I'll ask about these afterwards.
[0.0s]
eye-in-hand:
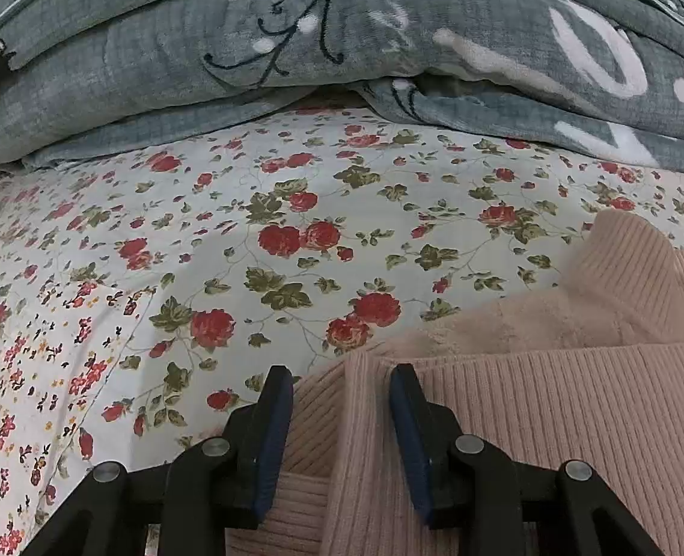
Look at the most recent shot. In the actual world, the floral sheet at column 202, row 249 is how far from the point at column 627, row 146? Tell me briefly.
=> Roughly 30.9 centimeters in a straight line.
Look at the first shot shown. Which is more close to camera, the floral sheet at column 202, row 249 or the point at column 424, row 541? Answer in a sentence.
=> The point at column 424, row 541 is nearer.
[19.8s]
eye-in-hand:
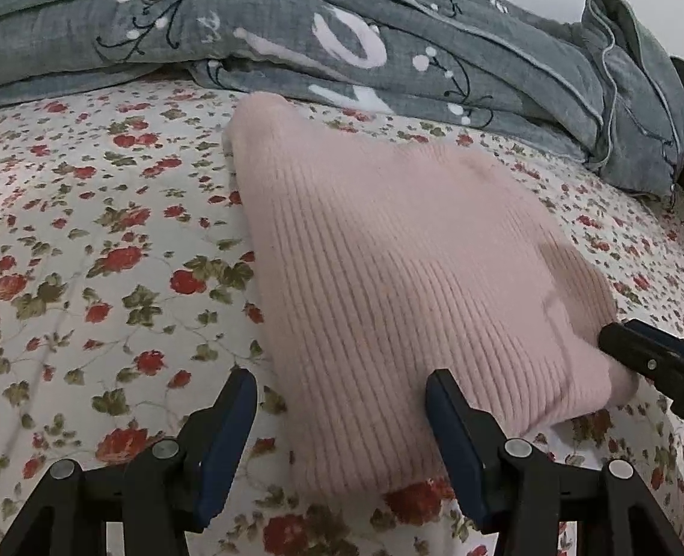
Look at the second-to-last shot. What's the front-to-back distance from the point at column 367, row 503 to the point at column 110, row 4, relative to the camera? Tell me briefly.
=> Estimated 9.6 centimeters.
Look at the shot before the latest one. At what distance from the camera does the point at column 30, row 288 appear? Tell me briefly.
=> 17.5 centimeters, roughly.
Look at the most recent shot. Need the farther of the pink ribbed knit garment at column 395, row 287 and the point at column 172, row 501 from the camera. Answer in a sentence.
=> The pink ribbed knit garment at column 395, row 287 lies farther out.
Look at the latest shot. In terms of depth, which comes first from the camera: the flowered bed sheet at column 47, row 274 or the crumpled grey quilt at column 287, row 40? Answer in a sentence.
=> The flowered bed sheet is closest.
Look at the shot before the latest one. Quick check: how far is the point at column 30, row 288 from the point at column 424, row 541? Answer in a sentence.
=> They're about 24.9 centimeters apart.
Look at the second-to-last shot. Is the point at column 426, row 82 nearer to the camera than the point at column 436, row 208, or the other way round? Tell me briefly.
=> Should be the point at column 436, row 208.
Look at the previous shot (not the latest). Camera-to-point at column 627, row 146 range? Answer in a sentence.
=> That's 21.1 centimeters.
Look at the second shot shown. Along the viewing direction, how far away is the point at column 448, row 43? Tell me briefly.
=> Somewhere near 37.5 centimeters.
